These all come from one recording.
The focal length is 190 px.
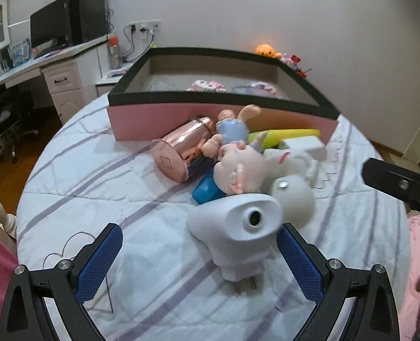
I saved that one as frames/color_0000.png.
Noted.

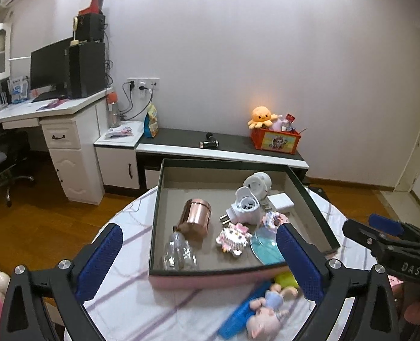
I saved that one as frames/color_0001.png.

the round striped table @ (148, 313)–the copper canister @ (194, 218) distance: 14.9 centimeters.
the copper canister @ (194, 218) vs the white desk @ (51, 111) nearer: The copper canister.
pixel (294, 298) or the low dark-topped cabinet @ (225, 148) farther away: The low dark-topped cabinet @ (225, 148).
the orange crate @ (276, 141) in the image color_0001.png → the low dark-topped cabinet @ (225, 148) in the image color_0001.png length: 37.2 centimeters.
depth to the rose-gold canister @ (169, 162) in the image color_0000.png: 15.2 centimeters.
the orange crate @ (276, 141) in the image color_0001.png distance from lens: 123.5 centimeters.
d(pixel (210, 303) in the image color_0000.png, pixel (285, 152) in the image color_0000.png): 12.5 centimeters.
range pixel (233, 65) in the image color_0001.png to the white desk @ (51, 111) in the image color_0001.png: 120.3 centimeters.
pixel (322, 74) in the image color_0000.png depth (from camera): 120.5 centimeters.
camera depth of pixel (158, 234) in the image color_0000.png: 12.8 centimeters.
